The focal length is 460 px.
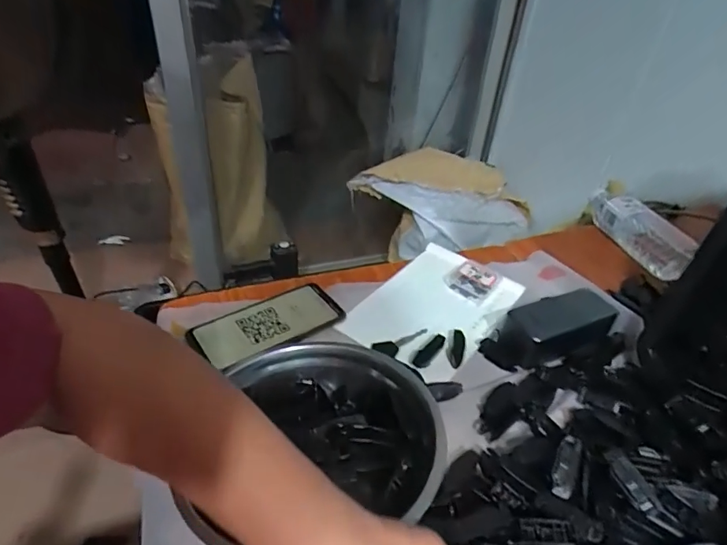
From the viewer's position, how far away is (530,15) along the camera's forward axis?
113.6cm

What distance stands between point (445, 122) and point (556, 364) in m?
1.067

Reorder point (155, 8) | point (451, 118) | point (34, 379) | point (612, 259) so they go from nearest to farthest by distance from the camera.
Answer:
point (34, 379) → point (612, 259) → point (155, 8) → point (451, 118)

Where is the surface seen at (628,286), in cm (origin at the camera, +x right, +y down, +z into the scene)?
(36.3, 1.9, 63.0)

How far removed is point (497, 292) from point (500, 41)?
0.821 m

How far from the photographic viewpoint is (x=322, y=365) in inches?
17.57

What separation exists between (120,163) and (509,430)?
2.185m

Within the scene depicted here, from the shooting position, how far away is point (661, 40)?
1.371 metres

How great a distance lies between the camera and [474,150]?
136.4cm

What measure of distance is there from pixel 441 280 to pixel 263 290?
0.232m

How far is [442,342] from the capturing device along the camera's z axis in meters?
0.518

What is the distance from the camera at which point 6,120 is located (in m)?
0.750

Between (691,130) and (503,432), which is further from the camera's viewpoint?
(691,130)

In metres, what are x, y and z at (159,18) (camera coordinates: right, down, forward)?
(-0.468, -0.583, 1.053)

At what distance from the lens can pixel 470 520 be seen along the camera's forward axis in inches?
13.64

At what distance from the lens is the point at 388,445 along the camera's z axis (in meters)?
0.361

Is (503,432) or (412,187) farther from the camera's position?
(412,187)

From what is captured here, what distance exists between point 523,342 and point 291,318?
26.0cm

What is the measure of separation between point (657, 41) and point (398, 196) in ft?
3.054

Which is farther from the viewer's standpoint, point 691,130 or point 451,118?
point 691,130

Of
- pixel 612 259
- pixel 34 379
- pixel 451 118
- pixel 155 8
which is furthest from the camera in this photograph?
pixel 451 118

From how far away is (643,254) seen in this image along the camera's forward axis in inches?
26.69

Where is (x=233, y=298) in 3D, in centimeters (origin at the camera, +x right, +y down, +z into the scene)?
(-16.1, 3.2, 56.9)
